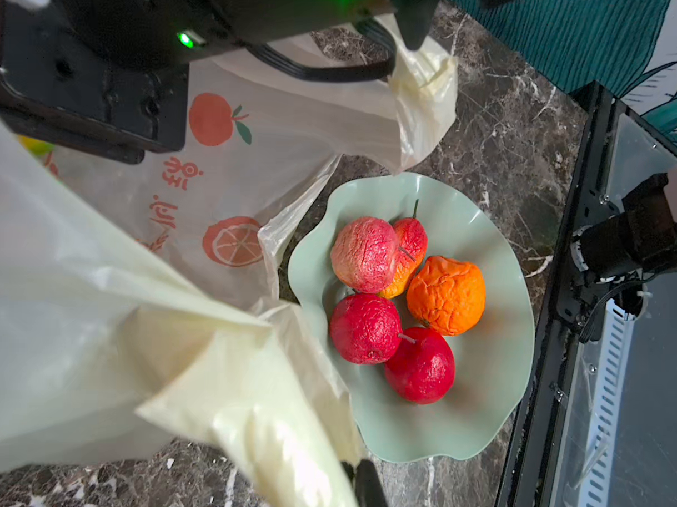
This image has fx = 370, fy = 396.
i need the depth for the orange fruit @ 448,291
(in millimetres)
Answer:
317 millimetres
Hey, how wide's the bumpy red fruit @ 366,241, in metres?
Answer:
0.050 metres
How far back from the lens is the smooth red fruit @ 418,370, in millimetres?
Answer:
298 millimetres
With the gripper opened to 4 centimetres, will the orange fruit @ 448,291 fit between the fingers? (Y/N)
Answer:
N
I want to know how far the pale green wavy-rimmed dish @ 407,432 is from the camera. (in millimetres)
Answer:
288 millimetres
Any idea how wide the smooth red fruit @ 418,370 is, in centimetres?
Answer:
5.0 centimetres
